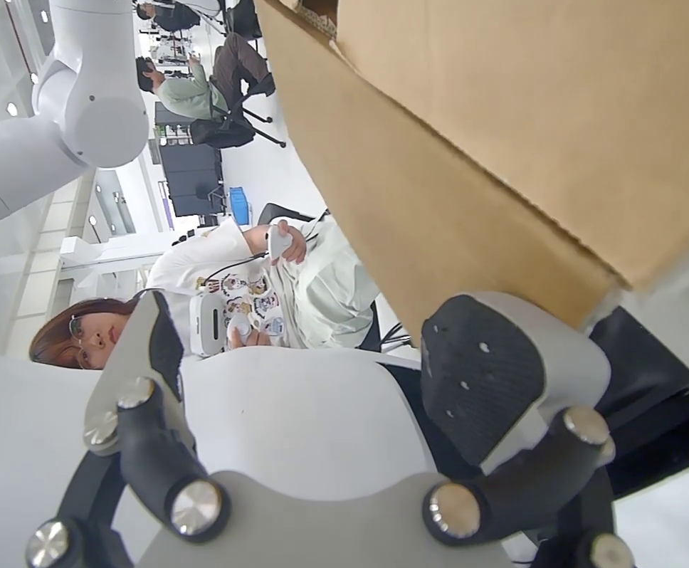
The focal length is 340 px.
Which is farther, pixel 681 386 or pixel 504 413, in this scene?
pixel 681 386

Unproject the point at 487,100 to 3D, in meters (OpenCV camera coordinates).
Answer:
(0.034, -0.044, 0.079)

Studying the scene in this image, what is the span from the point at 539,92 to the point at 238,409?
24.7cm

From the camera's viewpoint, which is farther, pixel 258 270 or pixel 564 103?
pixel 258 270

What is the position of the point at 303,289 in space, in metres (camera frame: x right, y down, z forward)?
(-0.090, 0.010, 0.700)

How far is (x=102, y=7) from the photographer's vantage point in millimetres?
287

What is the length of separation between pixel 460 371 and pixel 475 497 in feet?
0.127

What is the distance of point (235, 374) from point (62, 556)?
21.1cm

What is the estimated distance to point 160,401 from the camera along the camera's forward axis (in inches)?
3.03

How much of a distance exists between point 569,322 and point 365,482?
207mm

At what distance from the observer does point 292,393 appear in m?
0.265

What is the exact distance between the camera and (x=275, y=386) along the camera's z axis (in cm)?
26.5

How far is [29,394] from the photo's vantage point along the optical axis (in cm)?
21.2

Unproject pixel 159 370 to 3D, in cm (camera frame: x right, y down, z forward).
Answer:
(-5.1, 2.4, 9.2)

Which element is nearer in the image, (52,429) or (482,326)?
(482,326)

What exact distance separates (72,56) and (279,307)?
69.6 cm

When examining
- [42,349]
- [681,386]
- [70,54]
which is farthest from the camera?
[42,349]

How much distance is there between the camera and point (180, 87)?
2.357 m

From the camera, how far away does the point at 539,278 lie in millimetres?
87

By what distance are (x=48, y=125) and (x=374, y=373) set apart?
0.441 metres

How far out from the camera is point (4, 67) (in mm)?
4817

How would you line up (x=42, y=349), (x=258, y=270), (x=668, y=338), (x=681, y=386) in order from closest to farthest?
(x=668, y=338) → (x=681, y=386) → (x=42, y=349) → (x=258, y=270)

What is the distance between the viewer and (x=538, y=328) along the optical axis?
7.8 cm
